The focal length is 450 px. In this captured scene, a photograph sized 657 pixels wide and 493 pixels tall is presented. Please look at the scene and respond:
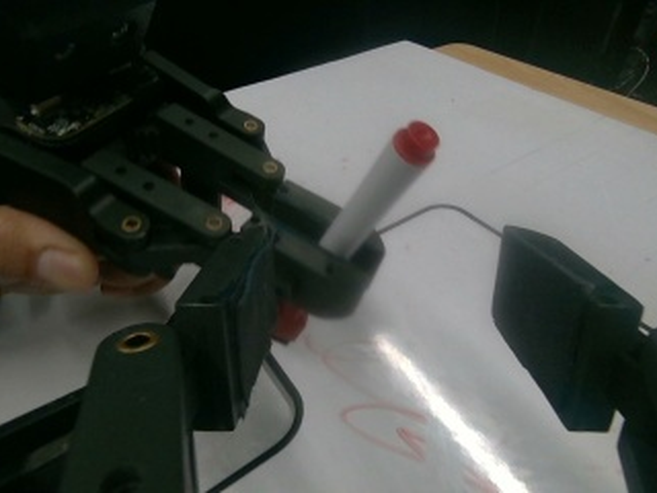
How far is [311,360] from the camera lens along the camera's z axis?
213 millimetres

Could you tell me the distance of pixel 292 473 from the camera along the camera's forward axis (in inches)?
6.85

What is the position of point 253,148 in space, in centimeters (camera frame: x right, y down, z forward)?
(-2.6, -3.4, 15.8)

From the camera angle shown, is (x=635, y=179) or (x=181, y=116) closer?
(x=181, y=116)

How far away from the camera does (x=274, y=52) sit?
0.753m

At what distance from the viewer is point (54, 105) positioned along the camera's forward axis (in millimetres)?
142

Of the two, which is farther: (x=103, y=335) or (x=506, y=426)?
(x=103, y=335)

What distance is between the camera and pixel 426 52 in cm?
52.5

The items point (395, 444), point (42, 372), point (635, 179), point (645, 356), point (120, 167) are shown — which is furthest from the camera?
point (635, 179)

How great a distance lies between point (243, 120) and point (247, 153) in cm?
1.7

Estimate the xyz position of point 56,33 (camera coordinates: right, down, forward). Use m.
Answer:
(-0.073, -0.057, 0.122)

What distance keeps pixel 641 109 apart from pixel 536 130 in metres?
0.144

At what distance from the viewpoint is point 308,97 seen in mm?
444

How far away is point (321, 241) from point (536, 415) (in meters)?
0.124

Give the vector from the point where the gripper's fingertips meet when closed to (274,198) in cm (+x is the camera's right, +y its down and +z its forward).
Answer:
(-3.3, -2.5, 4.4)

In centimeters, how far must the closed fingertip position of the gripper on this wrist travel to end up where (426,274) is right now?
14.5

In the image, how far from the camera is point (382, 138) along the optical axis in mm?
376

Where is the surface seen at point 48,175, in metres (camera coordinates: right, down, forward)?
(-0.079, -0.020, 0.129)

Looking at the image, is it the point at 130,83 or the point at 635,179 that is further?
the point at 635,179

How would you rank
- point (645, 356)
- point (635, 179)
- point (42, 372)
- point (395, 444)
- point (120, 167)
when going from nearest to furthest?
point (645, 356)
point (120, 167)
point (395, 444)
point (42, 372)
point (635, 179)

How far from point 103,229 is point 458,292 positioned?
0.176 metres

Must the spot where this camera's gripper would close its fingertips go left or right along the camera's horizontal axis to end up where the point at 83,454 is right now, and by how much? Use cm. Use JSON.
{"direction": "left", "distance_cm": 4.0}

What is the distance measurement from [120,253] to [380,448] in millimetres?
123

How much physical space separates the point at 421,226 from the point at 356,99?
0.205 m

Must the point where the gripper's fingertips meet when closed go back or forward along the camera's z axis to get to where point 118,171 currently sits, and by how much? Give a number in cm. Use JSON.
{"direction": "forward", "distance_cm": 2.9}

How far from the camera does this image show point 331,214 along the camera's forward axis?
0.155 meters

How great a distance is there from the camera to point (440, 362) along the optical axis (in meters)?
0.206
